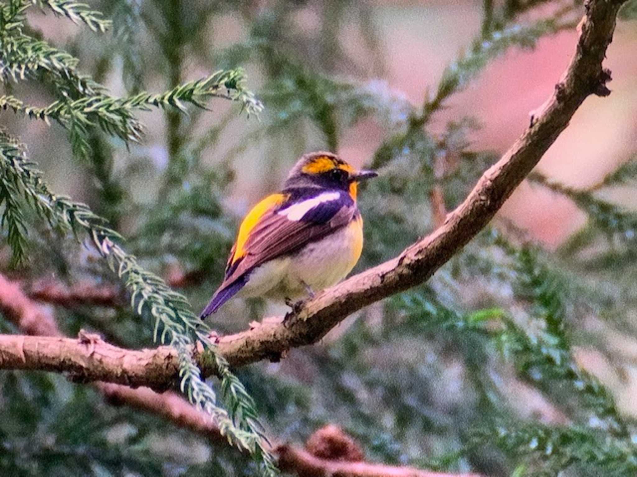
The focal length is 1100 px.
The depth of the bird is 56.2 cm.
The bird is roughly 5.8 cm across.
